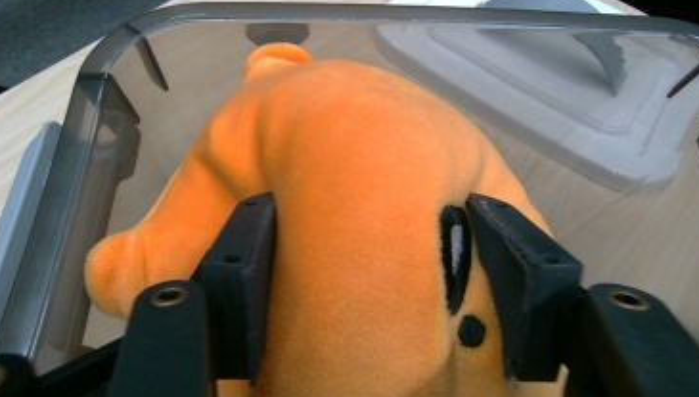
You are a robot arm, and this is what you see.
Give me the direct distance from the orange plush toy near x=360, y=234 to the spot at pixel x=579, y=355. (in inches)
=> 1.7 inches.
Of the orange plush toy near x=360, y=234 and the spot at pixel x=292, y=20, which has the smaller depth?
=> The orange plush toy near x=360, y=234.
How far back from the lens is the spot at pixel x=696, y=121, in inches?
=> 7.0 inches.
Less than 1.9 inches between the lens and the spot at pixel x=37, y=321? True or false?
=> False.
